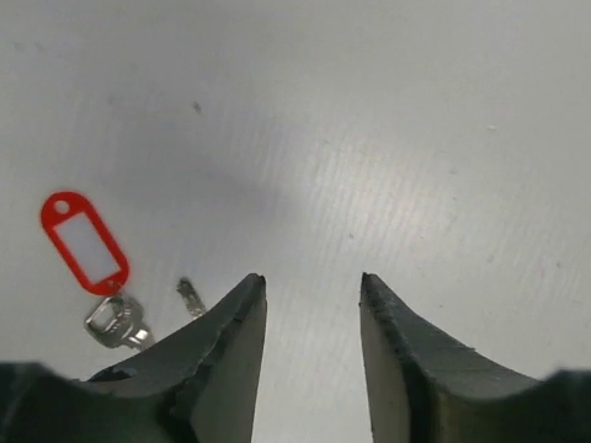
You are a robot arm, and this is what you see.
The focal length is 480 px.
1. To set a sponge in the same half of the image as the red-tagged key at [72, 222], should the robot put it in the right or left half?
Left
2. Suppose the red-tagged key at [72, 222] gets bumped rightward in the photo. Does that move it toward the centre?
Yes
